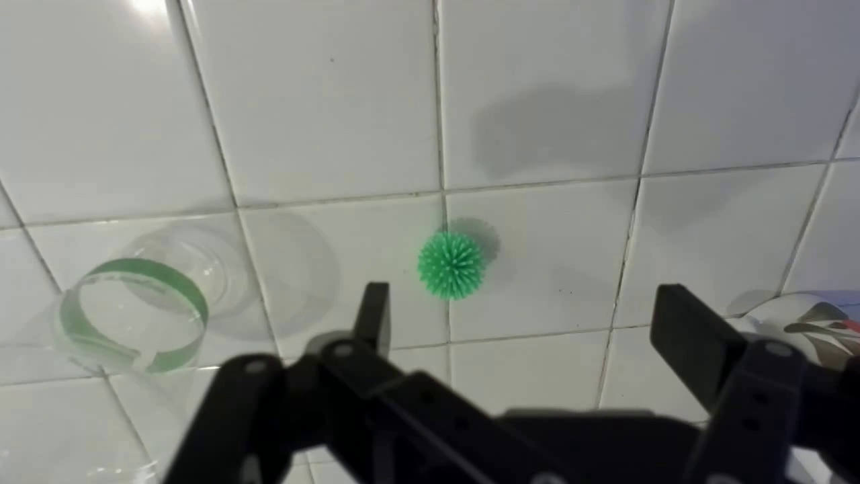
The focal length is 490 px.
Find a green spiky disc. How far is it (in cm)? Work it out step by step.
Position in the image: (449, 257)
Opposite edges: (418, 263), (483, 268)
Apparent size = √((483 − 418)² + (268 − 263)²) = 65 px
Real size ≈ 3.8 cm
Distance from the camera = focal length × real size ÷ apparent size = 490 × 3.8 ÷ 65 = 28.6 cm
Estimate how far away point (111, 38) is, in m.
0.219
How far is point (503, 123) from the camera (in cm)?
25.4
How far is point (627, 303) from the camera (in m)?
0.324
